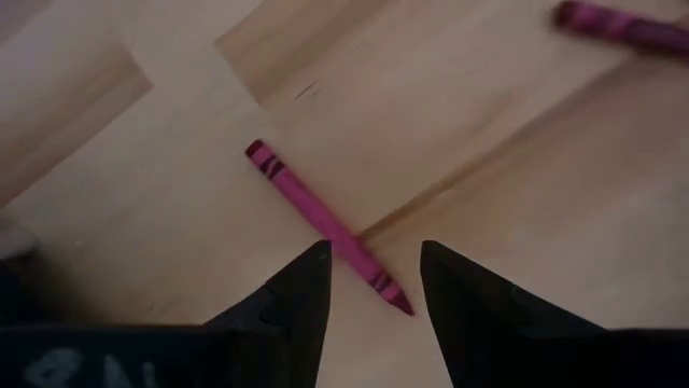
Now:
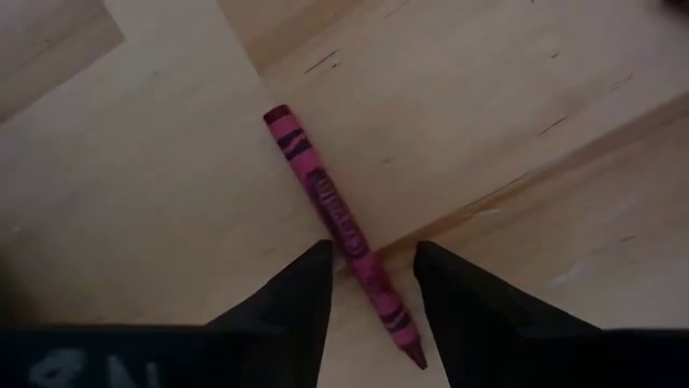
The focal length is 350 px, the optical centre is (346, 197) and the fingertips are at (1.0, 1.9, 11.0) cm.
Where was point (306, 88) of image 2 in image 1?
[295, 112]
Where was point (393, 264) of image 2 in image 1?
[373, 243]
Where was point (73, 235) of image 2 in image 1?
[120, 243]
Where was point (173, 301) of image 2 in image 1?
[200, 289]
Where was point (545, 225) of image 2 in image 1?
[484, 202]
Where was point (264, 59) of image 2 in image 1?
[262, 93]
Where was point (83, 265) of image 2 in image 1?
[129, 266]
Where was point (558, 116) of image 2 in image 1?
[486, 116]
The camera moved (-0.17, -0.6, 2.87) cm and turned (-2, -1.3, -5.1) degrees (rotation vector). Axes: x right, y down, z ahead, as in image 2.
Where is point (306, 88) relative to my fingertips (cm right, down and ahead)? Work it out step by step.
Match in image 1: (295, 112)
Lens distortion: small
Without the rotation = (295, 112) rotated by (2, 1.3, 5.1) degrees = (311, 95)
Disparity in y = 95 - 88 = 7 px, too small to triangulate
Depth by eye: about 9.2 cm
Right of the camera = (x - centre x) * depth / focal length = (306 - 346) * 9.2 / 350 = -1.1 cm
Down from the camera = (y - centre y) * depth / focal length = (88 - 197) * 9.2 / 350 = -2.9 cm
Offset = (right, down, depth) - fingertips = (-1.1, -2.9, 9.2) - (1.0, 1.9, 11.0) = (-2.1, -4.8, -1.8) cm
Between the fingers? no
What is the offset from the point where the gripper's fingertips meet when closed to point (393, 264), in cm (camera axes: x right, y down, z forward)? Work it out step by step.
Match in image 1: (373, 243)
Lens distortion: small
Without the rotation = (373, 243) rotated by (2, 1.3, 5.1) degrees = (377, 233)
Disparity in y = 233 - 264 = -31 px
Pixels from centre = 233 - 197 = 36 px
Depth = (focal length * move down - pixels from centre * move ahead) / disparity = (350 * (-0.6) - 36 * 2.87) / (-31) = (-210 - 103.32) / (-31) = -313.32 / (-31) = 10.1 cm
Right of the camera = (x - centre x) * depth / focal length = (393 - 346) * 10.1 / 350 = 1.4 cm
Down from the camera = (y - centre y) * depth / focal length = (264 - 197) * 10.1 / 350 = 1.9 cm
Offset = (right, down, depth) - fingertips = (1.4, 1.9, 10.1) - (1.0, 1.9, 11.0) = (0.4, 0.0, -0.9) cm
Between the fingers? yes
